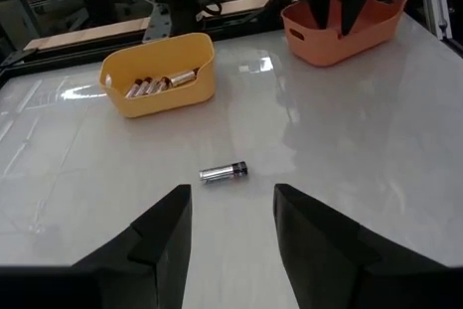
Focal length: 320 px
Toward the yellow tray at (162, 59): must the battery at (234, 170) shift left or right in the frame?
left
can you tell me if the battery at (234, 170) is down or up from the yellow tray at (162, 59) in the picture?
down
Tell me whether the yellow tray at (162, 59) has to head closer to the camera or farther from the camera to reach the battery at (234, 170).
closer
